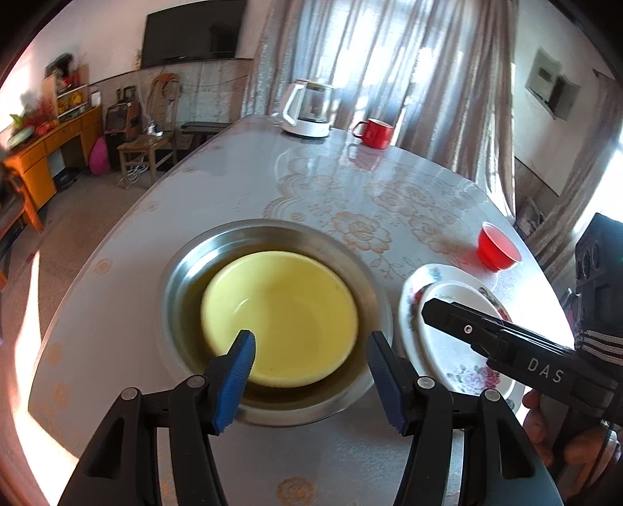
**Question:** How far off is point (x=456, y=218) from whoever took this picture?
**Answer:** Approx. 18.6 inches

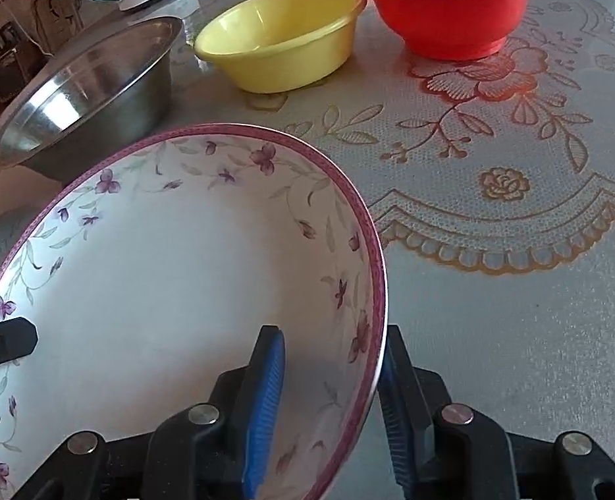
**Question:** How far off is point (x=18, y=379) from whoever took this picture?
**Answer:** Approx. 5.9 inches

